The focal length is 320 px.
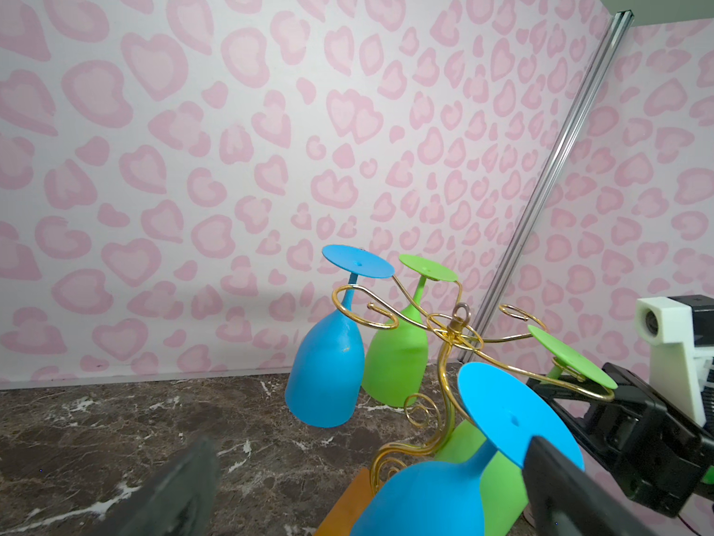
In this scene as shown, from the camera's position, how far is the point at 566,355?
258mm

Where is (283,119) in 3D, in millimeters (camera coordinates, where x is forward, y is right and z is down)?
(532, -122, -230)

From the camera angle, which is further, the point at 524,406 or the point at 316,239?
the point at 316,239

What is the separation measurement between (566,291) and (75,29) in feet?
3.404

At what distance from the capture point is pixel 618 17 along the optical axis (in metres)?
0.764

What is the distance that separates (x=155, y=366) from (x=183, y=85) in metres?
0.438

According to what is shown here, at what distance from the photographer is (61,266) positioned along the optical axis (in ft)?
1.520

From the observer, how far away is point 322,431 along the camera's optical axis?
0.562m

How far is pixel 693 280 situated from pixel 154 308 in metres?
1.037

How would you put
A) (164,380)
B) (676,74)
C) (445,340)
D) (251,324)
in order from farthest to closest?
(676,74), (251,324), (164,380), (445,340)

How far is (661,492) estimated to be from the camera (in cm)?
22.2

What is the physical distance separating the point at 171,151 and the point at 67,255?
0.198 metres

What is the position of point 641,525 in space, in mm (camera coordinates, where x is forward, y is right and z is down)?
(59, 55, 47)

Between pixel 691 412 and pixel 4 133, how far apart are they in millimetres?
733

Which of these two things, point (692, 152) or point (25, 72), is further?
point (692, 152)

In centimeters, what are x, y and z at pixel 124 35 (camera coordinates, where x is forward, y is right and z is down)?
(41.0, -29.1, -27.3)

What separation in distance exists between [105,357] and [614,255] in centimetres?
107.0

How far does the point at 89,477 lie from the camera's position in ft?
1.276

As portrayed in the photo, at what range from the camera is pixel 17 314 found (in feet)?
1.510

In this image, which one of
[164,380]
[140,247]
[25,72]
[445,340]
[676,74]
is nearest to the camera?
[445,340]

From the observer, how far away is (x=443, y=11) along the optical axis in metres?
0.593

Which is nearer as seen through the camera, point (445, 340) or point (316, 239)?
point (445, 340)

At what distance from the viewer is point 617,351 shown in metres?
0.718
